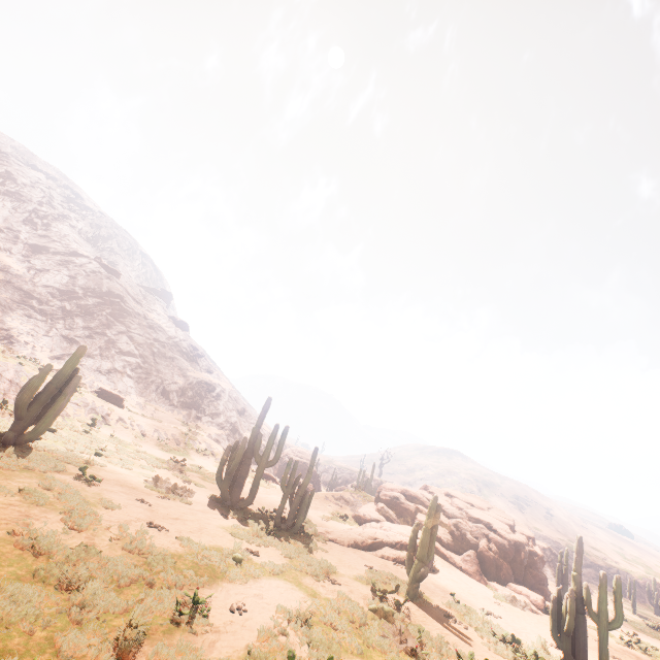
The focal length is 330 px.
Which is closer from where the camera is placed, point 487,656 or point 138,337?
point 487,656

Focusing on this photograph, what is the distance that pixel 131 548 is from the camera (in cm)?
729

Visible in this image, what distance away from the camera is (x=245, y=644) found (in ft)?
19.2

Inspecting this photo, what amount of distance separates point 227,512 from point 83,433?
35.4 feet

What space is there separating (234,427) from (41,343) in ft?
77.9

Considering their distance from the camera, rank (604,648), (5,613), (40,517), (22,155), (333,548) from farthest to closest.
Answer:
(22,155)
(333,548)
(604,648)
(40,517)
(5,613)

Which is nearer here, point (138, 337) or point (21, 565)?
point (21, 565)

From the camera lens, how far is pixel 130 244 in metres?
77.2

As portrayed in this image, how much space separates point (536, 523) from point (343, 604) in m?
72.6

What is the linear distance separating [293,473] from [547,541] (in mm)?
62857

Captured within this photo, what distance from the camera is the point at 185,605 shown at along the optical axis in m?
6.39

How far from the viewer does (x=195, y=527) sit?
35.8 ft

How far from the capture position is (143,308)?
56.8 meters

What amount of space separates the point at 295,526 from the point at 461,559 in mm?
12760

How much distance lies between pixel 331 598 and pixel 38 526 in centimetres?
707

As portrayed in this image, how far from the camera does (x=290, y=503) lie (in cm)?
1602

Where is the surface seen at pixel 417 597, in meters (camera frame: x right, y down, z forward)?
(3.08, 9.47, 11.68)

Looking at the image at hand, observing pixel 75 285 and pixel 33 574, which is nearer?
pixel 33 574

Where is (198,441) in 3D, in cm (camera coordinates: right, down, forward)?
(-1173, 998, 2944)

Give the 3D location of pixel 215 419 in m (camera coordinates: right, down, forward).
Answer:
(-15.71, 12.19, 45.09)

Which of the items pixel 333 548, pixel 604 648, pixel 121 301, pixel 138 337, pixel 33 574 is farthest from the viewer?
pixel 121 301

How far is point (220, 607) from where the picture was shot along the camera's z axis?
22.2 feet

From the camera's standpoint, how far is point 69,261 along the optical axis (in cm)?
5209
